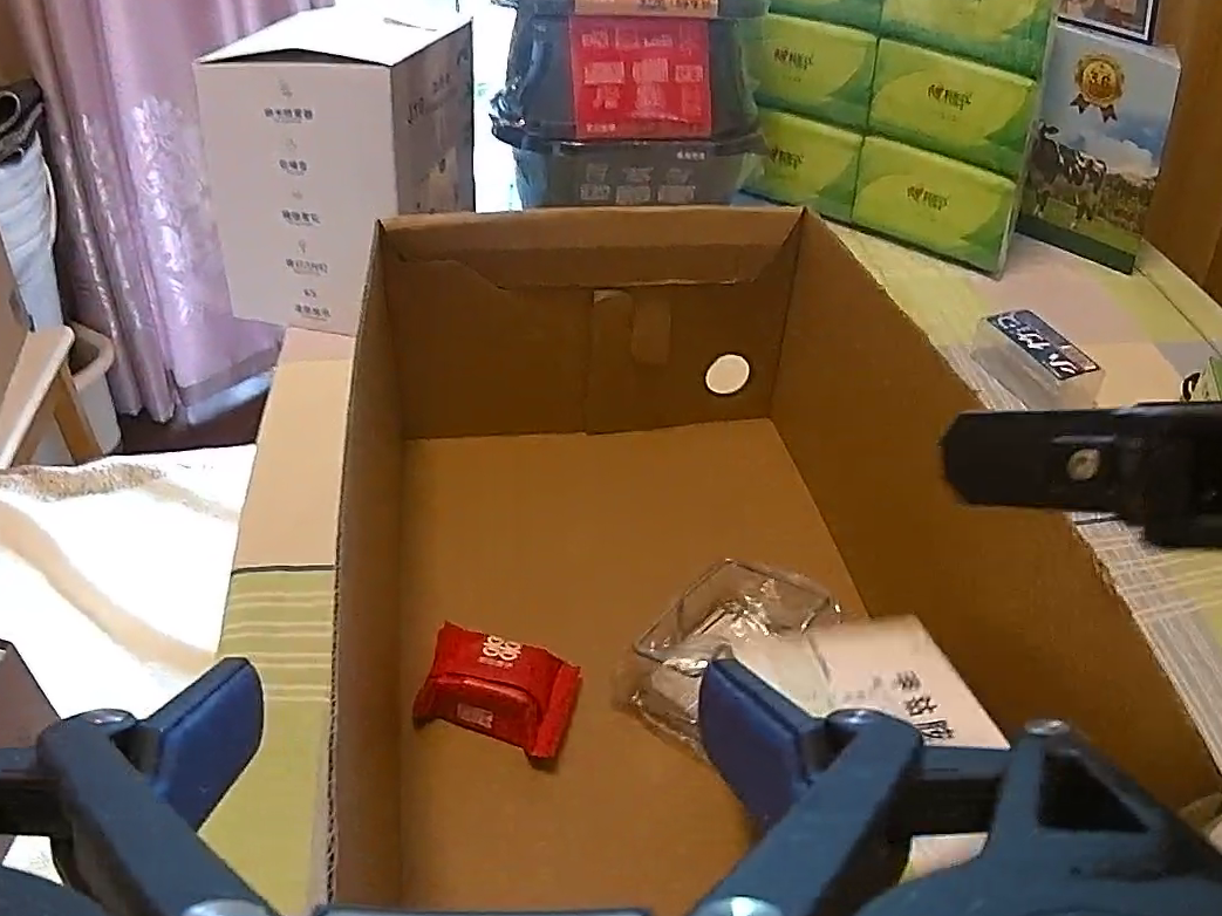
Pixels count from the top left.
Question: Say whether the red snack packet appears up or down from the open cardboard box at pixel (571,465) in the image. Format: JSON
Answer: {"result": "down"}

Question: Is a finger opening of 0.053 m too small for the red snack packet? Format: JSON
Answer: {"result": false}

